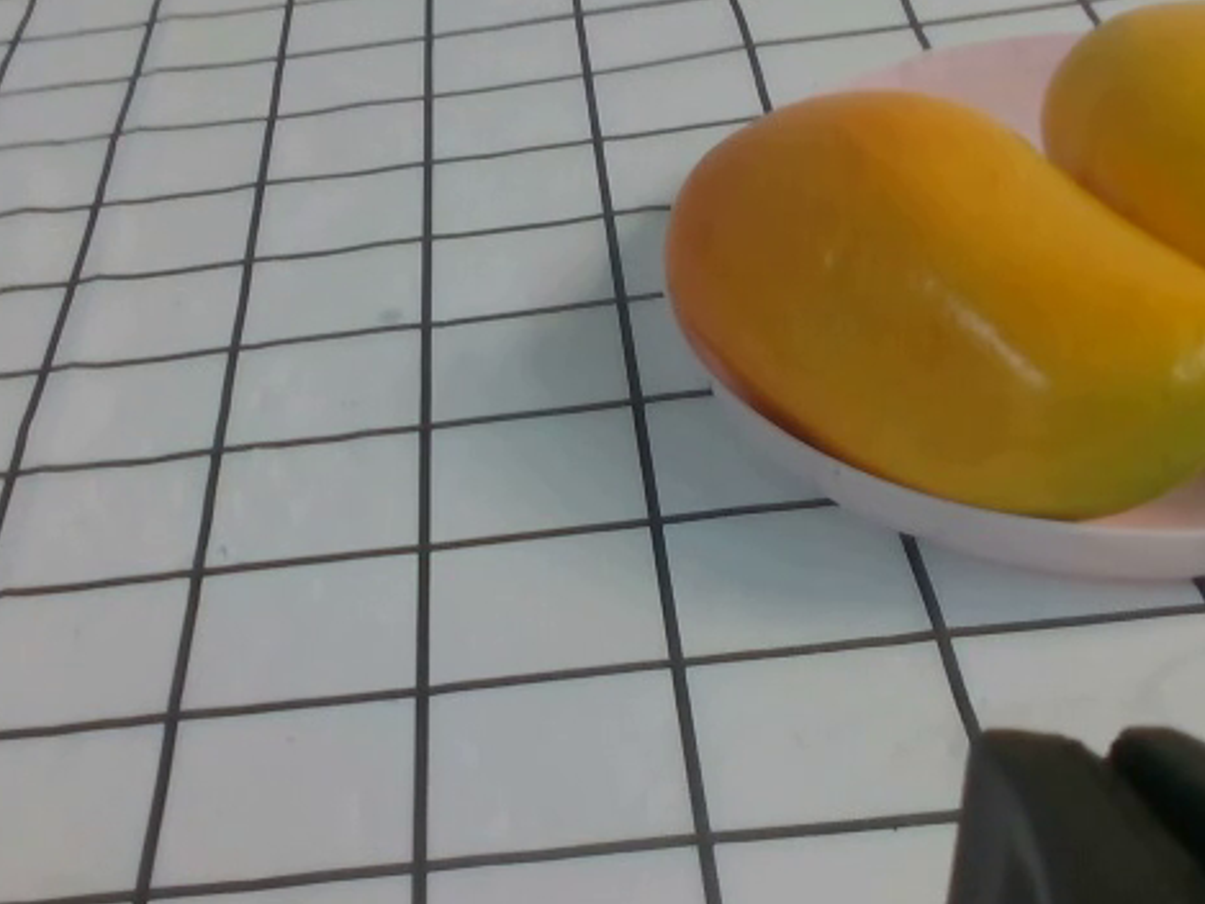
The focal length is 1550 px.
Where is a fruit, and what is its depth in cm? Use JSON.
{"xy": [892, 278], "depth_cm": 28.3}
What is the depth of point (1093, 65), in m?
0.326
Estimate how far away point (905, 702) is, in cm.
28.1
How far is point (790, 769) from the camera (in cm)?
27.5
